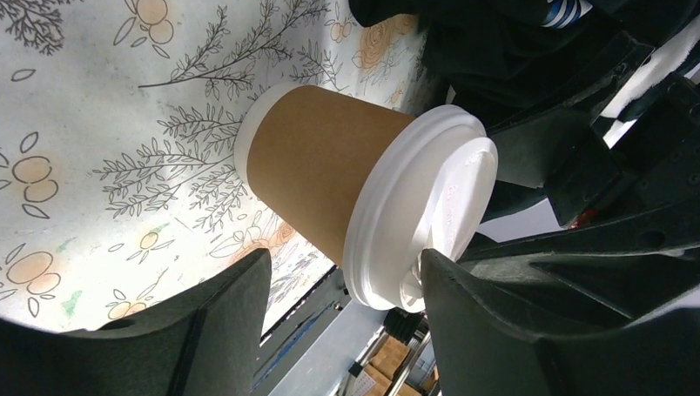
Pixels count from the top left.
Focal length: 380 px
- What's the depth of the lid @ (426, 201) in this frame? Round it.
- I'd estimate 13 centimetres.
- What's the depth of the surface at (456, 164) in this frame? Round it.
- I'd estimate 14 centimetres.
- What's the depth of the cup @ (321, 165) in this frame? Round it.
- I'd estimate 15 centimetres.
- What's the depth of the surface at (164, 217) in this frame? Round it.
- I'd estimate 16 centimetres.
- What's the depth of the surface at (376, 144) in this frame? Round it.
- I'd estimate 15 centimetres.
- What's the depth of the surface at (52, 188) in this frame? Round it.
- I'd estimate 12 centimetres.
